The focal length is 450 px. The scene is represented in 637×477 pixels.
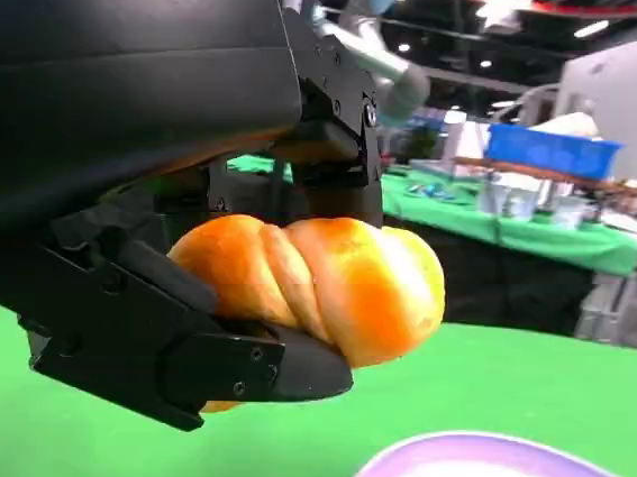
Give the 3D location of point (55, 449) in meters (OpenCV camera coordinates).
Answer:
(-0.139, 0.113, 0.227)

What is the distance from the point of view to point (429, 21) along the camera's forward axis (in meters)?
4.194

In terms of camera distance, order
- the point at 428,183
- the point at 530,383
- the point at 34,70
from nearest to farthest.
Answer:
the point at 34,70, the point at 530,383, the point at 428,183

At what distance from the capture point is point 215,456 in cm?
24.3

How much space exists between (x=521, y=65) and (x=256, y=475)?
4802 millimetres

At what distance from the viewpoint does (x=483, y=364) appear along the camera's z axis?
41.7 cm

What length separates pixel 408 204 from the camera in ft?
2.714

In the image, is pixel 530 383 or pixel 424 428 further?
pixel 530 383

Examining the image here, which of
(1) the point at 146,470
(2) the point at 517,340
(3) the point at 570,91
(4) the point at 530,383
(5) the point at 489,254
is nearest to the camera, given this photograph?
(1) the point at 146,470

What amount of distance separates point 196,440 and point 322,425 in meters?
0.082

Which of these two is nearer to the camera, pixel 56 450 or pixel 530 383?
pixel 56 450

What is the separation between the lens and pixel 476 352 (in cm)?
44.1

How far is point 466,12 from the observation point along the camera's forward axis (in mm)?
4156

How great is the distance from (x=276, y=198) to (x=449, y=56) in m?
4.063

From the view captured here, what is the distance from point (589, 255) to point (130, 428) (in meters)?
0.822

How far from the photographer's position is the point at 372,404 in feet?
1.052

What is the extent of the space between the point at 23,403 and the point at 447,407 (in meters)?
0.287

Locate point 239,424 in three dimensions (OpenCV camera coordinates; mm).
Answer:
(-50, 118, 275)

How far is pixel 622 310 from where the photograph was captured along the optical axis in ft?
2.760

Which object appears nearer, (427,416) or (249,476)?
(249,476)

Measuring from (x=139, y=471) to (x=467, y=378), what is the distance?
0.275 metres

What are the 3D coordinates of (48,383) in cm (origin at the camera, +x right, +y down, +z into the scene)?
(-17.7, 9.5, 28.2)

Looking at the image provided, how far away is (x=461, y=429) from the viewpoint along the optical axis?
12.15 inches
